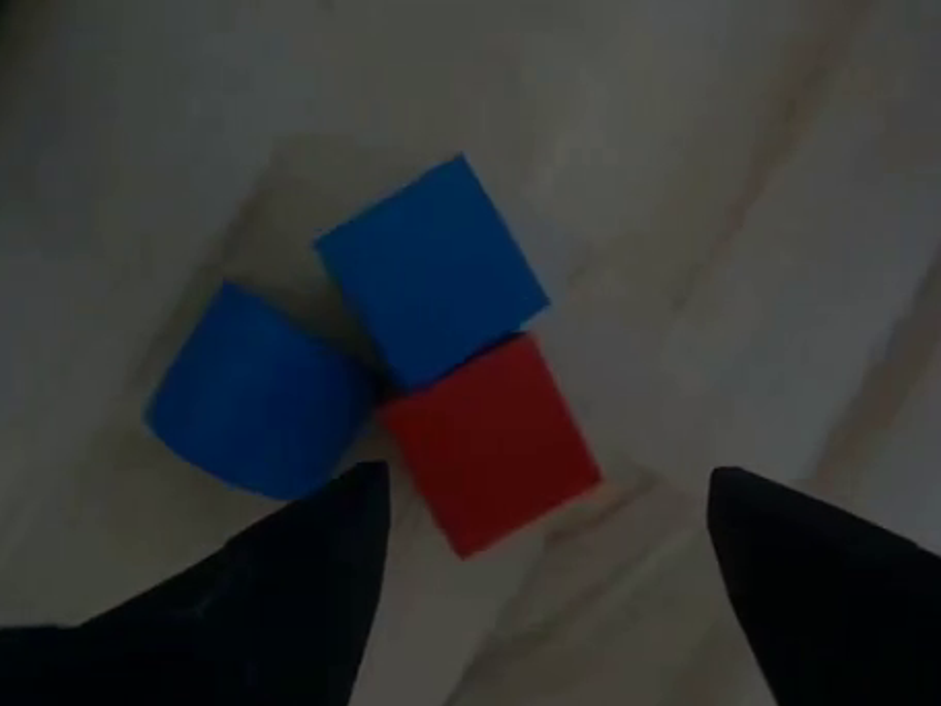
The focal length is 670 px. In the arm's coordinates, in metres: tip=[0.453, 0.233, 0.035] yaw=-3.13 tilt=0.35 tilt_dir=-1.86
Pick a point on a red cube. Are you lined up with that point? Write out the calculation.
Red cube: pixel (492, 438)
Going straight down, the gripper lands at: (543, 477)
Error right in the image ≈ -0.010 m
Error up in the image ≈ 0.007 m
Image right, in the arm's axes = (cos(yaw), sin(yaw)) = (cos(-3.13), sin(-3.13)) = (-1.000, -0.012)
Image up, in the arm's axes = (-sin(yaw), cos(yaw)) = (0.012, -1.000)
Move = error right × image right + error up × image up = -0.010 × (-1.000, -0.012) + 0.007 × (0.012, -1.000) = (0.010, -0.007) m
Target = tip + move = (0.453, 0.233) + (0.010, -0.007) = (0.463, 0.226) m
Length of the move = √(0.010² + (-0.007)²) = 0.012 m
Lined up (within 0.02 m)? 0.012 < 0.02, so yes
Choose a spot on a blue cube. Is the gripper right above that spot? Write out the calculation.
Blue cube: pixel (432, 269)
Going straight down, the gripper lands at: (543, 477)
Error right in the image ≈ -0.021 m
Error up in the image ≈ 0.037 m
Image right, in the arm's axes = (cos(yaw), sin(yaw)) = (cos(-3.13), sin(-3.13)) = (-1.000, -0.012)
Image up, in the arm's axes = (-sin(yaw), cos(yaw)) = (0.012, -1.000)
Move = error right × image right + error up × image up = -0.021 × (-1.000, -0.012) + 0.037 × (0.012, -1.000) = (0.021, -0.037) m
Target = tip + move = (0.453, 0.233) + (0.021, -0.037) = (0.474, 0.196) m
Length of the move = √(0.021² + (-0.037)²) = 0.043 m
Lined up (within 0.02 m)? 0.043 ≥ 0.02, so no
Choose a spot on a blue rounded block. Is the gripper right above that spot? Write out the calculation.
Blue rounded block: pixel (256, 393)
Going straight down, the gripper lands at: (543, 477)
Error right in the image ≈ -0.053 m
Error up in the image ≈ 0.015 m
Image right, in the arm's axes = (cos(yaw), sin(yaw)) = (cos(-3.13), sin(-3.13)) = (-1.000, -0.012)
Image up, in the arm's axes = (-sin(yaw), cos(yaw)) = (0.012, -1.000)
Move = error right × image right + error up × image up = -0.053 × (-1.000, -0.012) + 0.015 × (0.012, -1.000) = (0.053, -0.014) m
Target = tip + move = (0.453, 0.233) + (0.053, -0.014) = (0.506, 0.219) m
Length of the move = √(0.053² + (-0.014)²) = 0.055 m
Lined up (within 0.02 m)? 0.055 ≥ 0.02, so no
